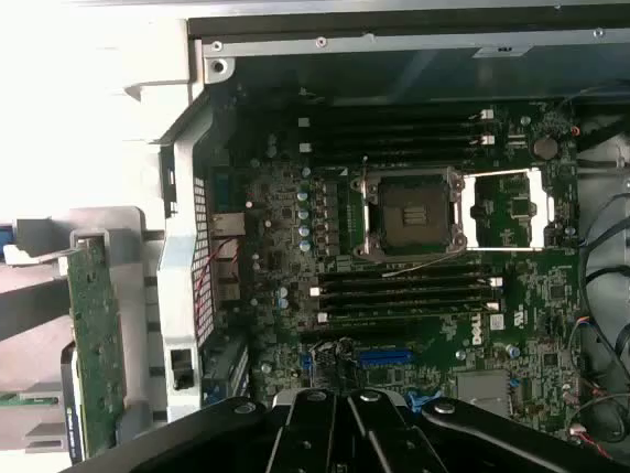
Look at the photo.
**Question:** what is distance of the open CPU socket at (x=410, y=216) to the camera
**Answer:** 36.0 centimetres

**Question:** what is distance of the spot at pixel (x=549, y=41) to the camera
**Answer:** 21.3 centimetres

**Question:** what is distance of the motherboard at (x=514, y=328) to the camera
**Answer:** 37.0 centimetres

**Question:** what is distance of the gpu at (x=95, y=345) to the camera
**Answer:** 31.4 centimetres

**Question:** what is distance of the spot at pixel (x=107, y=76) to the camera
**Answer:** 36.8 centimetres

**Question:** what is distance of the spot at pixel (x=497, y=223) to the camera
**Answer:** 36.5 centimetres

